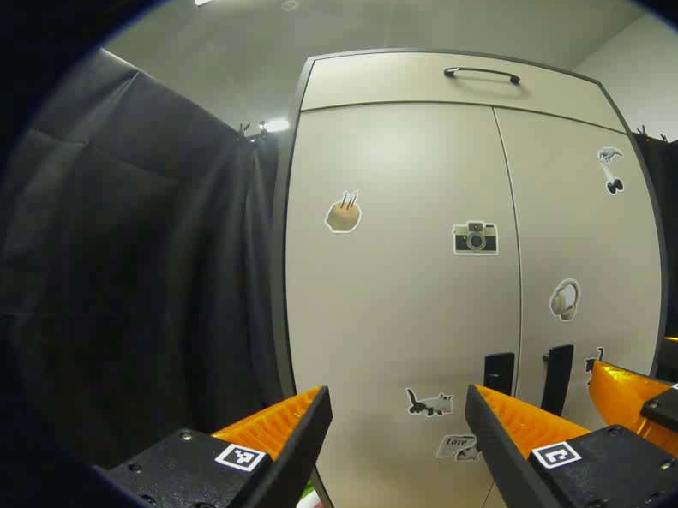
- Which is the closer of the two, the dark vertical handle located at x=499, y=373 or the bar handle located at x=483, y=71?
- Between the dark vertical handle located at x=499, y=373 and the bar handle located at x=483, y=71, the lens is nearest to the dark vertical handle.
- camera-to-point x=282, y=112 minus camera-to-point x=315, y=330?
- In this image, point x=282, y=112 is behind point x=315, y=330 by roughly 72.7 cm.
- How far does point x=632, y=244 lie from the point of view of this shot?
- The depth of point x=632, y=244 is 20.1 cm.
- what depth is point x=465, y=184 at
- In this image, the depth of point x=465, y=184 is roughly 26.3 cm.
- which of point x=465, y=366 and point x=193, y=220 does the camera see from farther away
- Between point x=465, y=366 and point x=193, y=220, the object deeper in the scene is point x=193, y=220.
- Could you work out the distance between the bar handle located at x=483, y=71 and point x=282, y=112?
- Going straight from the bar handle located at x=483, y=71 to point x=282, y=112 covers 92.7 cm.
- How far away from the viewer does point x=182, y=163 sit?
- The estimated depth of point x=182, y=163 from the camera is 69.3 cm.
- I need the actual distance from the dark vertical handle located at x=499, y=373 to point x=465, y=366, not the on-screen one.
- Taking depth into account, the dark vertical handle located at x=499, y=373 and point x=465, y=366 are 4.7 cm apart.
